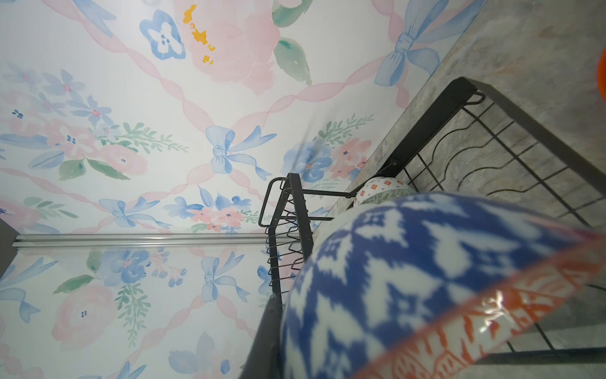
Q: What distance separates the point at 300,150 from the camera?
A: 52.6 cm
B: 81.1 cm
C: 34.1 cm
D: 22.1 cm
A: A
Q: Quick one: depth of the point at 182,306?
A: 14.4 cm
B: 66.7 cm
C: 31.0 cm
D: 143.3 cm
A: B
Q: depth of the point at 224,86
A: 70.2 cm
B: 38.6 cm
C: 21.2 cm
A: B
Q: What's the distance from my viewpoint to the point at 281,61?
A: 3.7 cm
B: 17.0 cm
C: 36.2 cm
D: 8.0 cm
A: C
